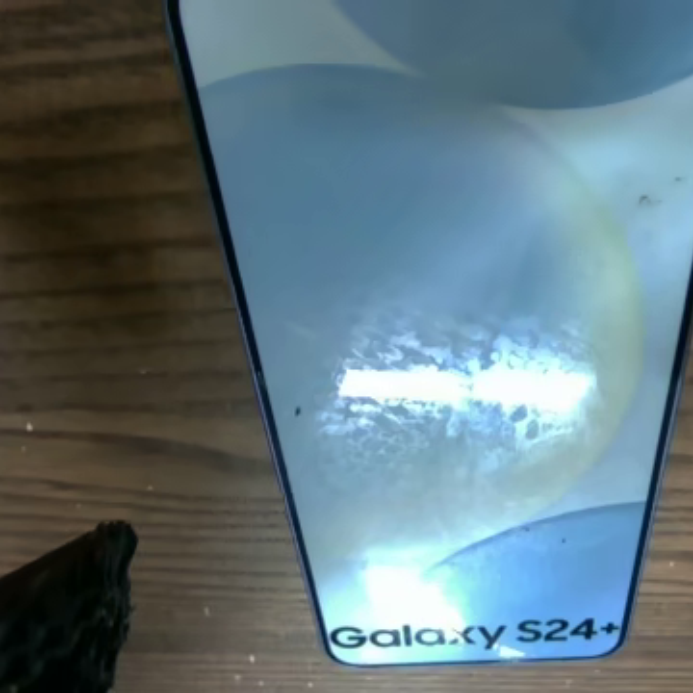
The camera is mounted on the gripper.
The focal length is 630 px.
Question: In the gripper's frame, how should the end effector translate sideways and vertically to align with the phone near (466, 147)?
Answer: Move the gripper 0.005 m right and 0.059 m up.

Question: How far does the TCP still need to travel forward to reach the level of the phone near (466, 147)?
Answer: 0.021 m or so.

